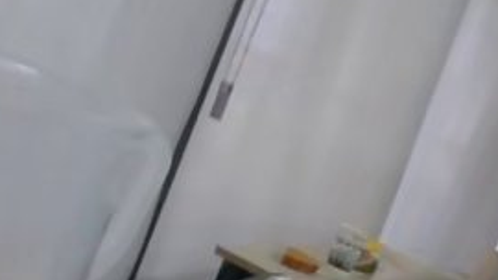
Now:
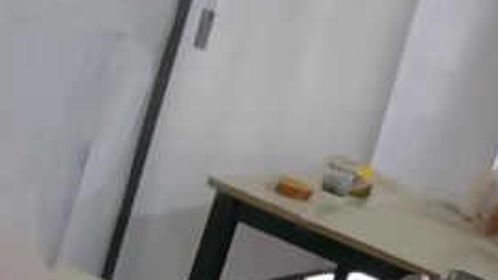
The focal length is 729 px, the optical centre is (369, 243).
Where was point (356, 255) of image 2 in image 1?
out of view
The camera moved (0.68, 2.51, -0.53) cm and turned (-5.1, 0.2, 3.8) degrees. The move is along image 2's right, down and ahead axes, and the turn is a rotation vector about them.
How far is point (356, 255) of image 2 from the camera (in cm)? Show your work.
Same point in image 1: out of view, so can't triangulate
Estimated depth: about 131.5 cm
